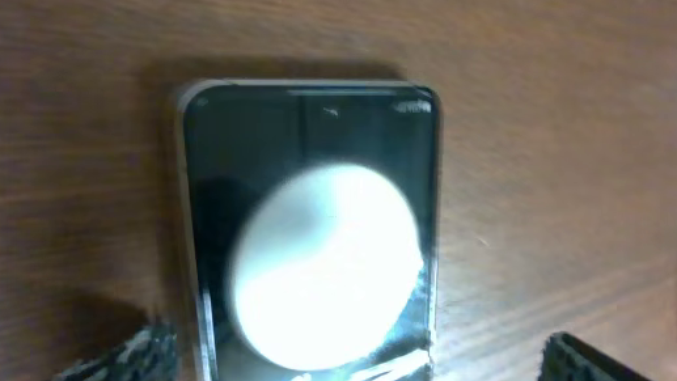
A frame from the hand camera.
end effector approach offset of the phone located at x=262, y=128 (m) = 0.02
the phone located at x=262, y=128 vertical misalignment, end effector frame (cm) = 5 up
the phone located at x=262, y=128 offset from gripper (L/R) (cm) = 2 to the left
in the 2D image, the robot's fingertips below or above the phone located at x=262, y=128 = below
